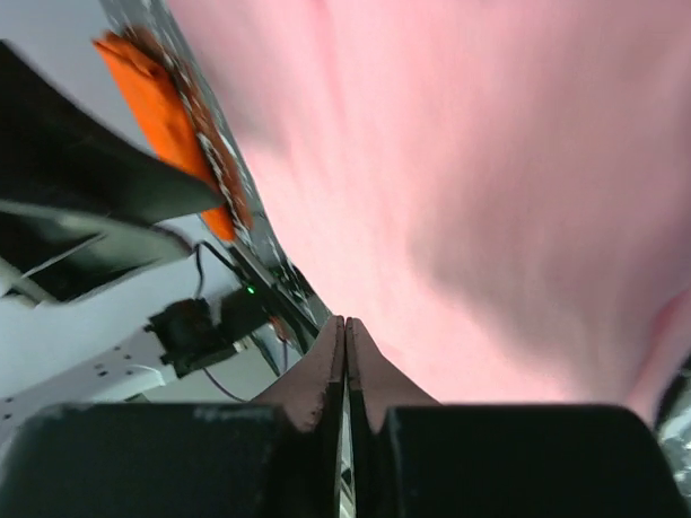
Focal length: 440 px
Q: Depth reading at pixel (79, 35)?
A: 572 millimetres
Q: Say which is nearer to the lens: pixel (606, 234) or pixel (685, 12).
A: Pixel (685, 12)
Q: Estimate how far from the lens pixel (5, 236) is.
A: 195 millimetres
